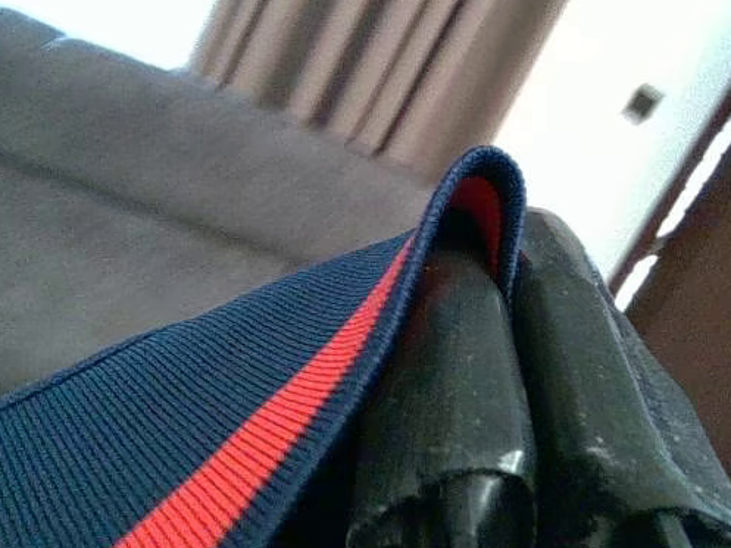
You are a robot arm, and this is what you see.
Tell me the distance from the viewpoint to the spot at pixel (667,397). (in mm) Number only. 60
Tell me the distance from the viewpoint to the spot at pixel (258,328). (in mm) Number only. 95
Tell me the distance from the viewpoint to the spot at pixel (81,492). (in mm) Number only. 84
